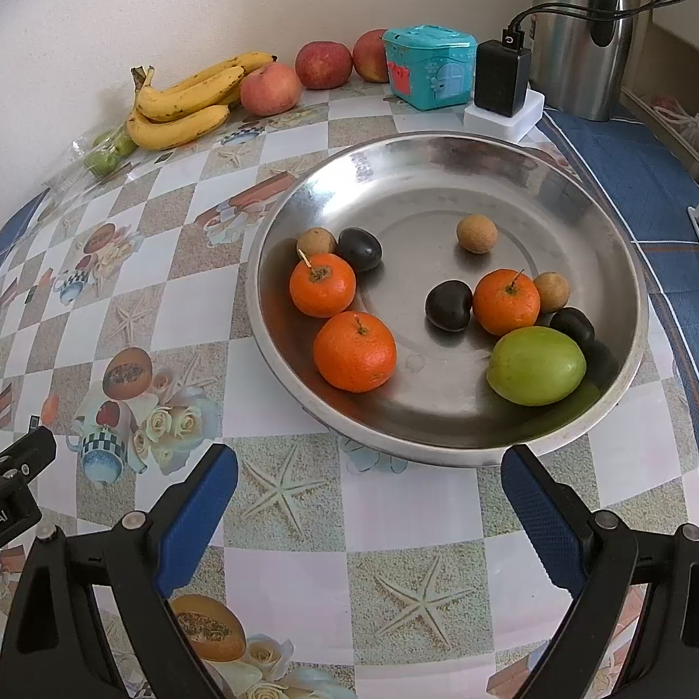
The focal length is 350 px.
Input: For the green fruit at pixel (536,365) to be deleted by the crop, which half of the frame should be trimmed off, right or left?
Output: right
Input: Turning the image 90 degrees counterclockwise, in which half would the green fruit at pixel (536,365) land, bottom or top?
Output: top
